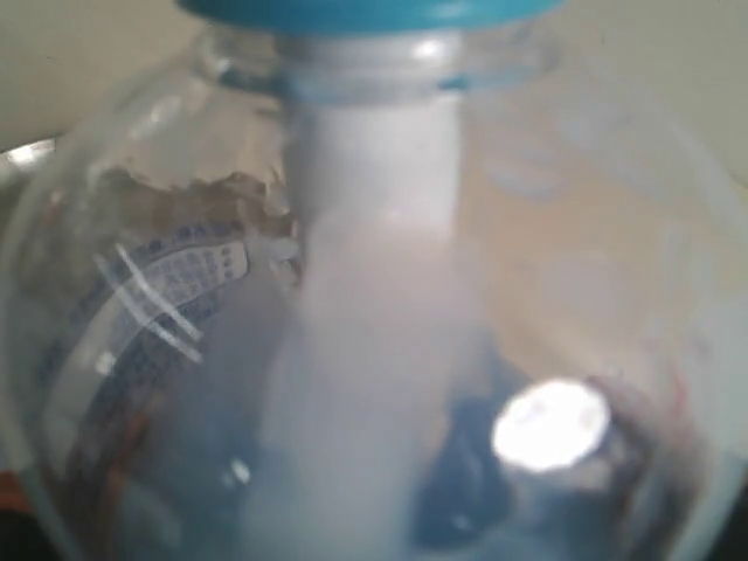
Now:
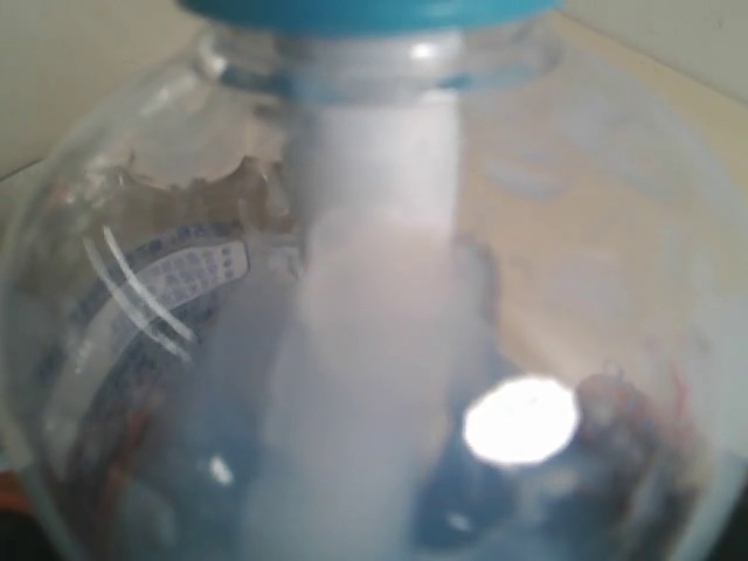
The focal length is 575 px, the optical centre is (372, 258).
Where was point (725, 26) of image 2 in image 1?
[608, 39]
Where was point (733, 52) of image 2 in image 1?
[615, 62]
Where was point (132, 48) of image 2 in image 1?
[63, 38]
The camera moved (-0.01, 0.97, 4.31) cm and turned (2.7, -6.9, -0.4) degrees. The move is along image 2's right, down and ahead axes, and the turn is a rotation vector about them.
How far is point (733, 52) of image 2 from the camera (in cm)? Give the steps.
In image 1: (615, 62)
Lens distortion: small
Without the rotation = (615, 62) rotated by (-2.7, 6.9, 0.4) degrees = (698, 83)
Shift in x = 698 - 733 = -35 px
Pixels from centre = 698 - 372 = 326 px
Depth = (focal length * move right - pixels from centre * move ahead) / shift = (575 * (-0.01) - 326 * 4.31) / (-35) = (-5.75 - 1405.06) / (-35) = -1410.81 / (-35) = 40.3 cm
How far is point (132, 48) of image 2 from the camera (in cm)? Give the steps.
In image 1: (63, 38)
Lens distortion: small
Without the rotation = (63, 38) rotated by (-2.7, 6.9, 0.4) degrees = (153, 78)
Shift in y = 78 - 48 = 30 px
Pixels from centre = 78 - 258 = -180 px
Depth = (focal length * move down - pixels from centre * move ahead) / shift = (575 * 0.97 - (-180) * 4.31) / 30 = (557.75 - (-775.8)) / 30 = 1333.55 / 30 = 44.5 cm
